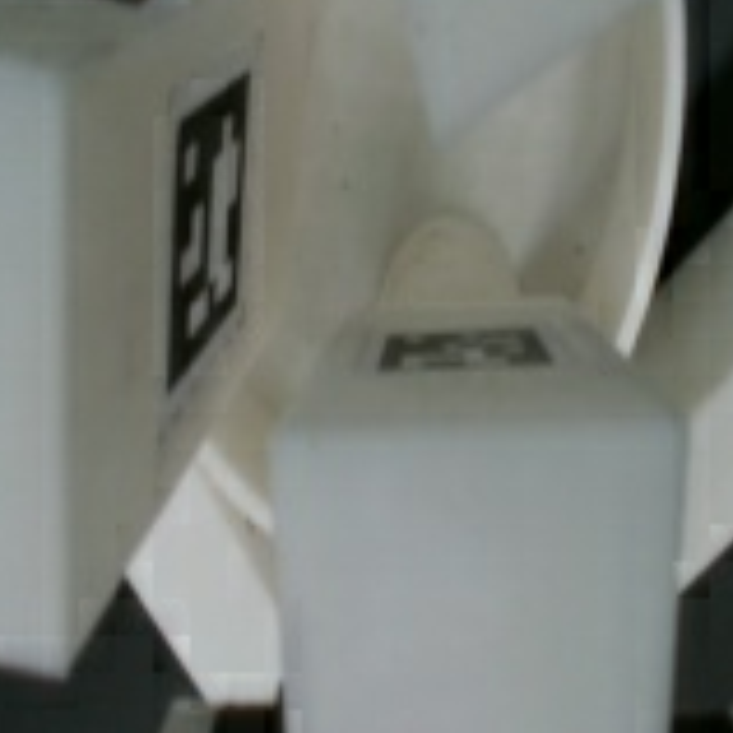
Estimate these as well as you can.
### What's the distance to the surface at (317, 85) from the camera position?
about 5.9 in

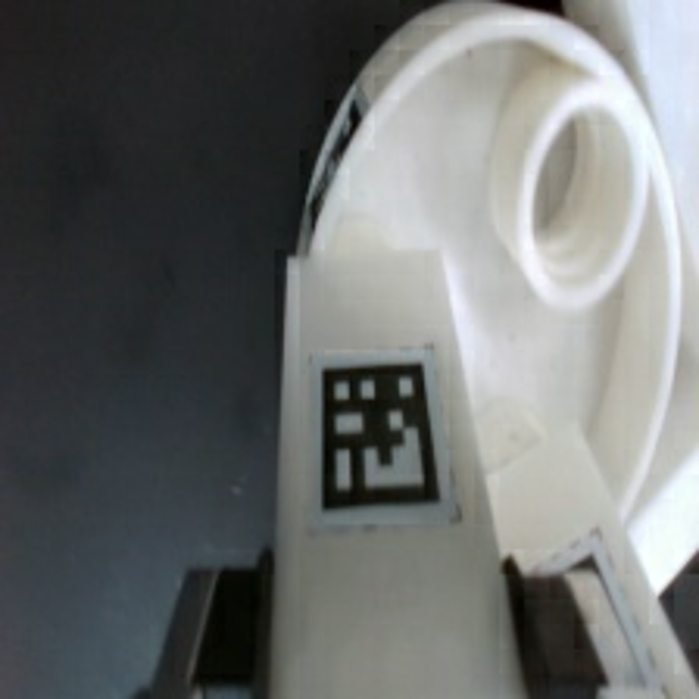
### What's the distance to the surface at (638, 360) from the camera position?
about 5.5 in

